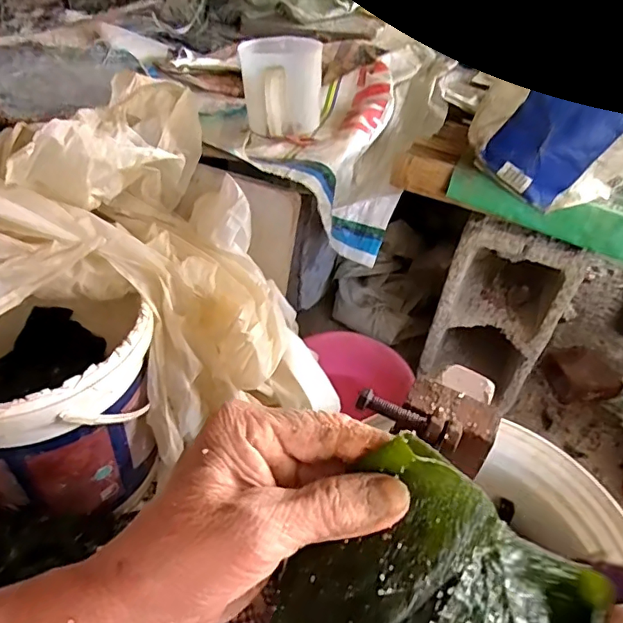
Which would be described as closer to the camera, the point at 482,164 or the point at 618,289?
the point at 482,164

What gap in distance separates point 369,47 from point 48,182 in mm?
690

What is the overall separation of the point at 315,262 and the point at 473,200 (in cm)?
40.1

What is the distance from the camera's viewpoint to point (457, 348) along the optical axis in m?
1.06

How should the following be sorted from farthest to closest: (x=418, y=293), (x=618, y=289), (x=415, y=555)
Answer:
(x=618, y=289) → (x=418, y=293) → (x=415, y=555)

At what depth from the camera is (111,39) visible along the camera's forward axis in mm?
1142

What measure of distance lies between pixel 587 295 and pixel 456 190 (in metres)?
0.72

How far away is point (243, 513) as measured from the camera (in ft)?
0.56

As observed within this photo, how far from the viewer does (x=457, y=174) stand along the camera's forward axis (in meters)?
0.75

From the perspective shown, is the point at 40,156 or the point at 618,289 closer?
the point at 40,156

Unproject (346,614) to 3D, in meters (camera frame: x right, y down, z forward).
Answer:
(0.012, 0.106, 0.179)

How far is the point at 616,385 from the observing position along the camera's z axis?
1009mm

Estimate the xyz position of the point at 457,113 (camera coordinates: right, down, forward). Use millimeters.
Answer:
(272, -369, 955)

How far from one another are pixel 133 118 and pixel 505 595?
0.78 metres

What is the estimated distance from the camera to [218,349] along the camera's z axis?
0.69 m

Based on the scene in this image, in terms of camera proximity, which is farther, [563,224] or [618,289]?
[618,289]

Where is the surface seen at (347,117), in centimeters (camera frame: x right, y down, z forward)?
(6.4, -34.7, 91.5)

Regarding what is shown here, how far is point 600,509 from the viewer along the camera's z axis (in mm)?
470

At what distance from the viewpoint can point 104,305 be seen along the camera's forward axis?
2.786ft

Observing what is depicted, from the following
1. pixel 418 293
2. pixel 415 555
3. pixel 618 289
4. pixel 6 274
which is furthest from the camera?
pixel 618 289

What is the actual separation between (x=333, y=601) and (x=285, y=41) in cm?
89.1

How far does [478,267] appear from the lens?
38.27 inches

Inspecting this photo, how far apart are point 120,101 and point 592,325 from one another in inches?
43.00
